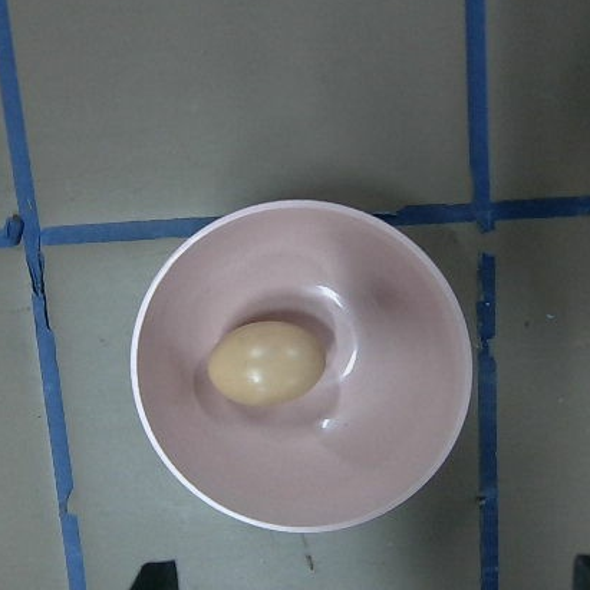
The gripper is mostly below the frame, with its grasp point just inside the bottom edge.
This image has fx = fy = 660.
Estimate the gripper-frame move that brings the fingertips to the egg at pixel x=266, y=362.
1. 3.8 centimetres left; 3.0 centimetres down; 16.2 centimetres forward
2. 3.8 centimetres right; 3.0 centimetres up; 16.2 centimetres forward
3. 3.8 centimetres right; 3.0 centimetres down; 16.2 centimetres forward
4. 3.8 centimetres left; 3.0 centimetres up; 16.2 centimetres forward
Answer: 4. 3.8 centimetres left; 3.0 centimetres up; 16.2 centimetres forward
In a straight line, how far is the pink bowl at pixel x=326, y=460 from the fingertips?
1. 8.3 centimetres
2. 17.3 centimetres
Answer: 2. 17.3 centimetres
